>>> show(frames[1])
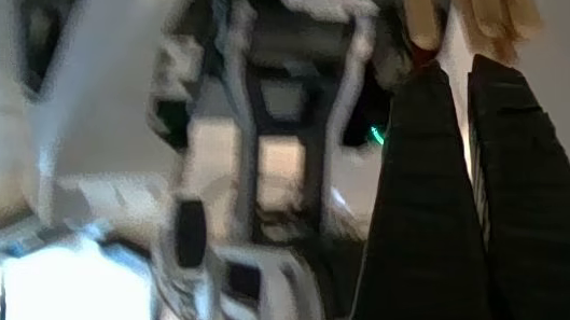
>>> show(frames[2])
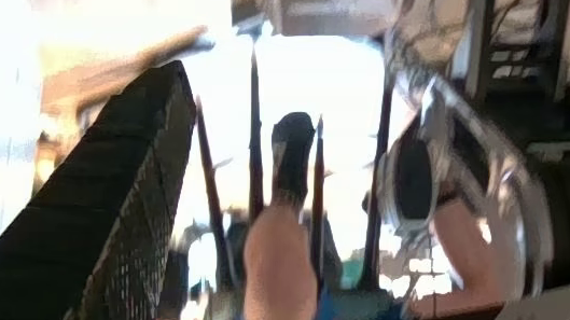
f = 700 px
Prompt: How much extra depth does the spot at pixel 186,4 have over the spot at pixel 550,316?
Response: 998 millimeters

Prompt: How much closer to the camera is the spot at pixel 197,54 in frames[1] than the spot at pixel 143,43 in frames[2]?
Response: 756 millimeters

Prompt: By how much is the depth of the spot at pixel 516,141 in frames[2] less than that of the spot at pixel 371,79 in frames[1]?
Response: 392 millimeters

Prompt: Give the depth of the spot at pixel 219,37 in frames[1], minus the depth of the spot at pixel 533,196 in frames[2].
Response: 329 millimeters

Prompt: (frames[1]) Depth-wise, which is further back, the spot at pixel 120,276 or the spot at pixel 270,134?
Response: the spot at pixel 120,276

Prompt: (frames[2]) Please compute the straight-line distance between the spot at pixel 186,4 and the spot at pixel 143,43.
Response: 221 millimeters

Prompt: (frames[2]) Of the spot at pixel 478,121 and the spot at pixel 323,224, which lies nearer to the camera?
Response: the spot at pixel 478,121

